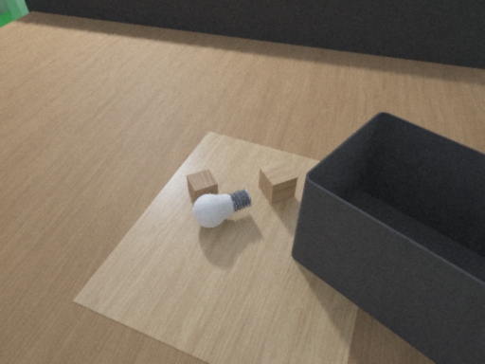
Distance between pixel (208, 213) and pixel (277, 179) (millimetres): 103
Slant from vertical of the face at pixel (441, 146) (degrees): 0
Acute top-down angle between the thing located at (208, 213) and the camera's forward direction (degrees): 63
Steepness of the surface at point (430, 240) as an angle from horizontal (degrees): 0
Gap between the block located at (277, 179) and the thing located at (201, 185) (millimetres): 62
